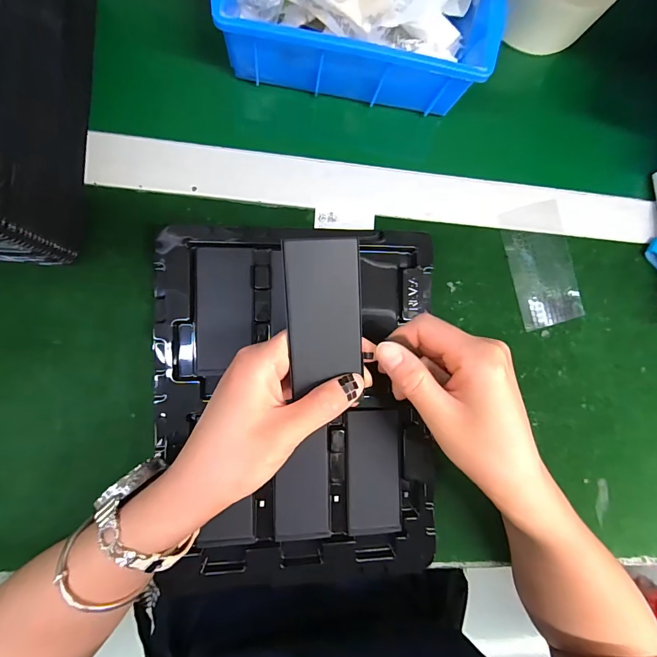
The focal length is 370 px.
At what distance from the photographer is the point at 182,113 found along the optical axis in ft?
1.696

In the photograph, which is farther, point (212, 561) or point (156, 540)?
point (212, 561)

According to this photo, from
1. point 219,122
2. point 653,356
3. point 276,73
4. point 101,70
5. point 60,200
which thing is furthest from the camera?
point 219,122

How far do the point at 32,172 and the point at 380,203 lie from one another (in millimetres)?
244

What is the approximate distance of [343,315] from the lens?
219mm

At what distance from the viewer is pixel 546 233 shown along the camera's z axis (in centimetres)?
33.3

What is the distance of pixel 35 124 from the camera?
0.748 feet

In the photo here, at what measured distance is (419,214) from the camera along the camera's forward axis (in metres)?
0.315

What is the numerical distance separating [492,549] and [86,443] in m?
0.339

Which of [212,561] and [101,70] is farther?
[101,70]

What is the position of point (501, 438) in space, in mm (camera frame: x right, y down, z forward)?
(97, 62, 208)

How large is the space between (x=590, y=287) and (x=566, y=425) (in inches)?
5.06

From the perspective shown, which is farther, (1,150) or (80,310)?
(80,310)

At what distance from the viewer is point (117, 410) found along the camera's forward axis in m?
0.285

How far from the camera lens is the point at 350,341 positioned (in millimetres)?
223

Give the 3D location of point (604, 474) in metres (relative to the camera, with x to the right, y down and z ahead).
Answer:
(0.254, 0.135, 0.341)

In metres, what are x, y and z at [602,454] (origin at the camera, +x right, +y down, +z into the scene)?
(0.251, 0.116, 0.340)

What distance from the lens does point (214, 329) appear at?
0.288 meters

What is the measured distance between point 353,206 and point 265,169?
77mm

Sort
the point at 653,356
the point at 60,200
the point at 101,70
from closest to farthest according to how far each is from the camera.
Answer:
the point at 60,200, the point at 653,356, the point at 101,70

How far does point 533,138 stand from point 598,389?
0.337 metres

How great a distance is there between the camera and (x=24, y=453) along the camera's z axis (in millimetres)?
273

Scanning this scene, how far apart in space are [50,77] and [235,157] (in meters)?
0.122
